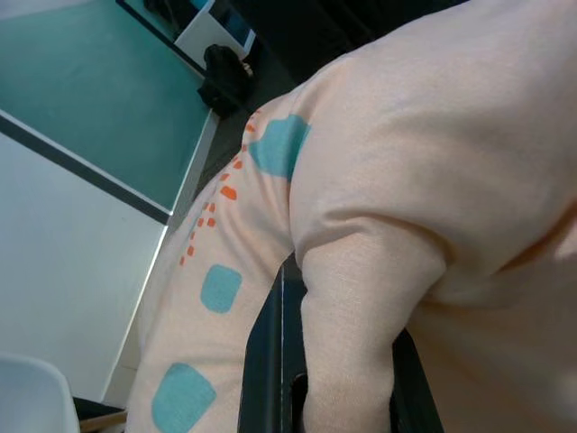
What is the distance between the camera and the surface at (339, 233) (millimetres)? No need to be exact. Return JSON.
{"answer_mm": 70}
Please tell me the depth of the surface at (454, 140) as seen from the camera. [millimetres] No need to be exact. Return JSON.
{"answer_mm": 70}
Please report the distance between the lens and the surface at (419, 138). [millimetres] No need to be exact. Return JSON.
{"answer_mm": 71}
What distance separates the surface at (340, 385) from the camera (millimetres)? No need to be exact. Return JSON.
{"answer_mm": 60}
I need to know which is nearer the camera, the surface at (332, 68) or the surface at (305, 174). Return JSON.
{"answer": "surface at (305, 174)"}
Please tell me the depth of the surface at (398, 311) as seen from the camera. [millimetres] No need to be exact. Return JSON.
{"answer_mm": 64}
